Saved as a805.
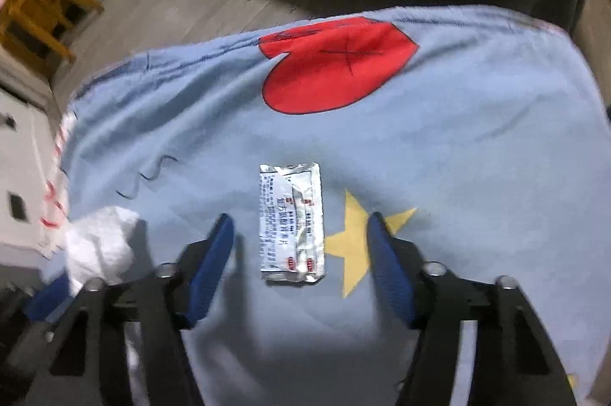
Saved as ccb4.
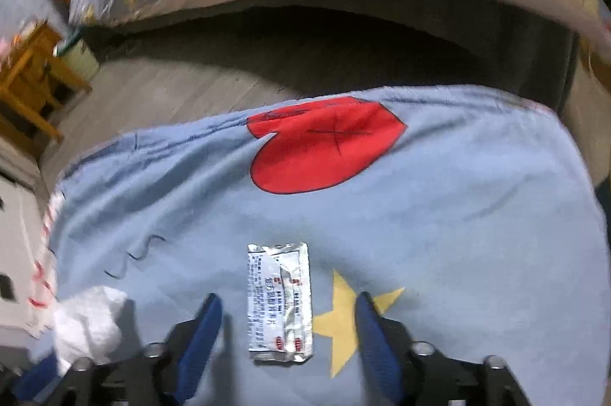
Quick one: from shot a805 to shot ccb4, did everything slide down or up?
down
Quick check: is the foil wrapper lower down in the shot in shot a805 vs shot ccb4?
no
